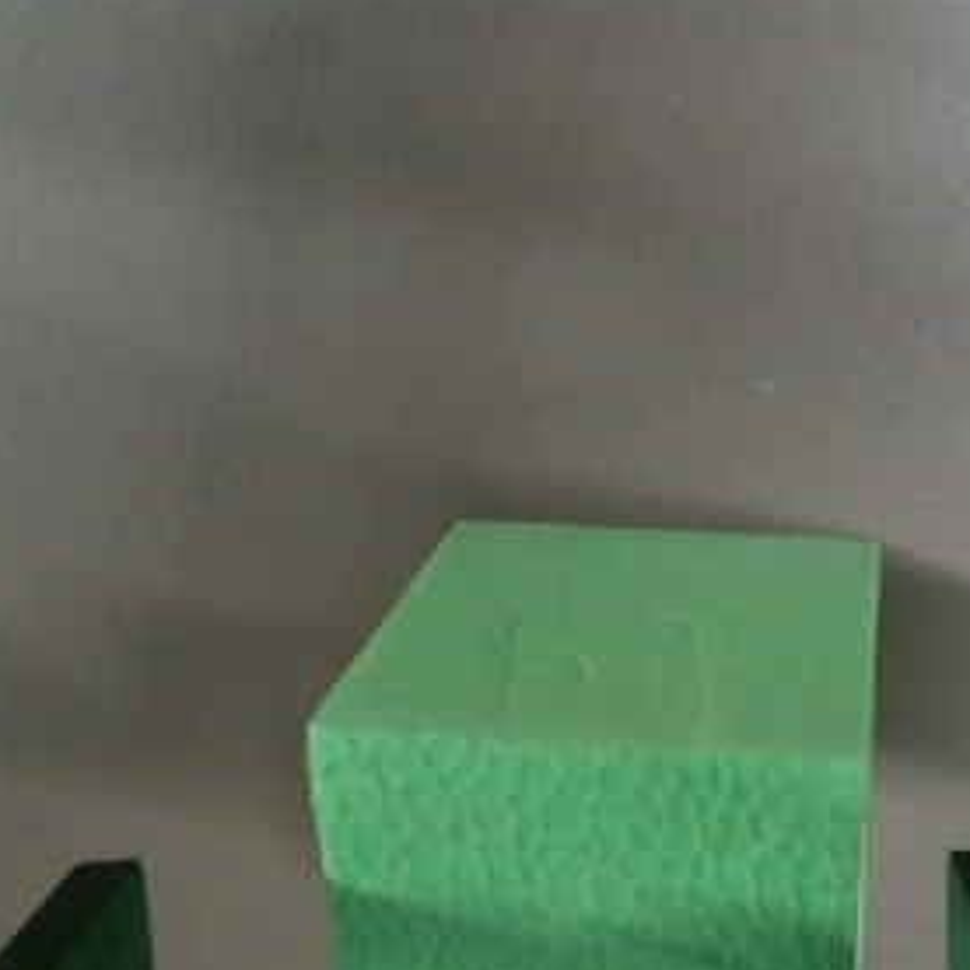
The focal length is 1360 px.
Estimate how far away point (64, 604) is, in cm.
20.8
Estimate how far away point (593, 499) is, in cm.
19.0
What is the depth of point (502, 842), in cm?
13.7
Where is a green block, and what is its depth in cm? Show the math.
Pixel: (590, 758)
Edges: (325, 856), (860, 881)
Apparent size = sqrt((860 - 325)^2 + (881 - 856)^2) = 536 px
True size: about 5.5 cm
Depth = focal length * true size / apparent size = 1360 * 5.5 / 536 = 14.0 cm
